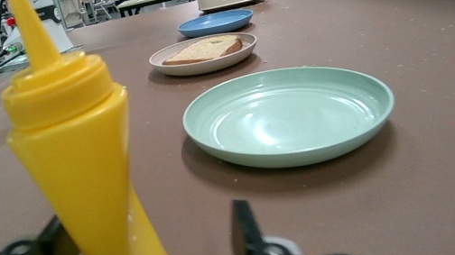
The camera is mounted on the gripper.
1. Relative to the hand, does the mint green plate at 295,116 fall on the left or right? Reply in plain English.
Right for the mint green plate.
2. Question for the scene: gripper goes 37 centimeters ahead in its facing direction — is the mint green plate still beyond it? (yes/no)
No
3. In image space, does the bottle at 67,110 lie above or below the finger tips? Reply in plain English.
In the image, the bottle at 67,110 is above the finger tips.
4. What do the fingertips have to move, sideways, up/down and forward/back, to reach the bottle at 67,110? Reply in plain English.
Move the gripper 1.8 centimeters to the left, 6.3 centimeters up and 7.1 centimeters back.
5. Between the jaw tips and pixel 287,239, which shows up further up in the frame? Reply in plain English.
In the frame, the jaw tips appear further up.
